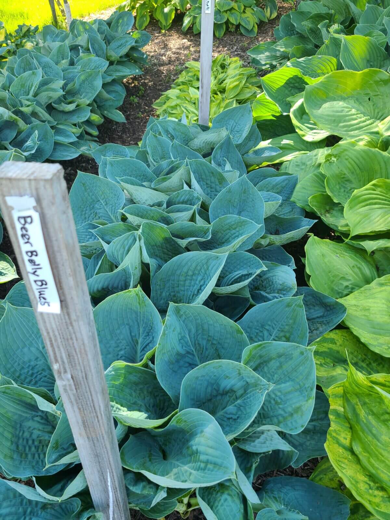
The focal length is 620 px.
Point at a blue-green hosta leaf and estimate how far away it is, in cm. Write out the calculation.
Position in the image: (176, 460)
Opposite edges: (121, 455), (231, 449)
Apparent size = sqrt((231 - 121)^2 + (455 - 449)^2) = 110 px
Actual size ≈ 18.6 cm
Depth = focal length * actual size / apparent size = 620 * 18.6 / 110 = 104.8 cm
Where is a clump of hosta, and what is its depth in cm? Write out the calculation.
Position in the image: (221, 91)
Opposite edges: (154, 106), (256, 75)
Apparent size = sqrt((256 - 154)^2 + (106 - 75)^2) = 107 px
Actual size ≈ 56.2 cm
Depth = focal length * actual size / apparent size = 620 * 56.2 / 107 = 325.6 cm
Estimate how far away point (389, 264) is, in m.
1.575
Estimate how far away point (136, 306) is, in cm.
119.8
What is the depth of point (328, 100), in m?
1.872
